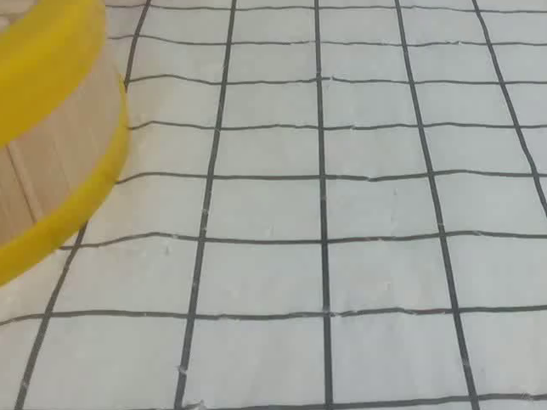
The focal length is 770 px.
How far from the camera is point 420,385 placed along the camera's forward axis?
10.07 inches

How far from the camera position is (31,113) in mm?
285

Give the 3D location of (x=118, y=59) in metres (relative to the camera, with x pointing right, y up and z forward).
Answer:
(-0.081, 0.076, 0.426)

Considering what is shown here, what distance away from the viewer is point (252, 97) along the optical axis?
396 mm

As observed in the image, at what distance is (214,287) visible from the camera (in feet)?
0.97

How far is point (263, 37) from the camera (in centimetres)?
44.3

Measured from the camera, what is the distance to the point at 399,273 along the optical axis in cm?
29.7

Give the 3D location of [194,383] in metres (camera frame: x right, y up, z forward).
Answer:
(-0.026, -0.060, 0.263)

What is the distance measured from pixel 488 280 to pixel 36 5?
197 millimetres

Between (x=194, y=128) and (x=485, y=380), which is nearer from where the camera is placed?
(x=485, y=380)

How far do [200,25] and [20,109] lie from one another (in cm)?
19.3

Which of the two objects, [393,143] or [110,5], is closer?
[393,143]

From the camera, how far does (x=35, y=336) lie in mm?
282

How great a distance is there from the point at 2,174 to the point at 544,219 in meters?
0.21

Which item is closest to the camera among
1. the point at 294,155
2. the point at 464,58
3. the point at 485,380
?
the point at 485,380

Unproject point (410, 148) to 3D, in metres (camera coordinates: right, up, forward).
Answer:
(0.064, 0.027, 0.358)

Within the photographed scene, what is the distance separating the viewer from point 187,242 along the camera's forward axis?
12.43 inches

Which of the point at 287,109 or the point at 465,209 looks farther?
the point at 287,109

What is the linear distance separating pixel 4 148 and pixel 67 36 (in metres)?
0.05

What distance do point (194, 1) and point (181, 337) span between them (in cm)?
26.2

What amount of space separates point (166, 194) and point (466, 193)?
13.0 cm

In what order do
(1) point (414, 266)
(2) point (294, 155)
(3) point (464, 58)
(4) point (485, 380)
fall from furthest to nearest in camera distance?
(3) point (464, 58)
(2) point (294, 155)
(1) point (414, 266)
(4) point (485, 380)

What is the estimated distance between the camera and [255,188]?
1.116ft
